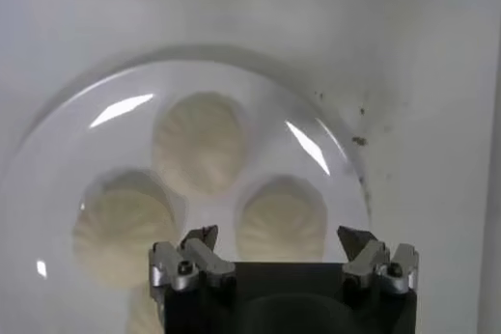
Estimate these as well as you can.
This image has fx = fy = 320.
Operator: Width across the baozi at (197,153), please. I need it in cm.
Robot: 8.1 centimetres.
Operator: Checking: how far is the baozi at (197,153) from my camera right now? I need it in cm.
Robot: 27.9 centimetres.
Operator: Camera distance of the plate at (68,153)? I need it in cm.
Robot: 25.8 centimetres.
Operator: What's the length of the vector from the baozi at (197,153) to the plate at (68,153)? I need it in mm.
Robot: 105 millimetres.
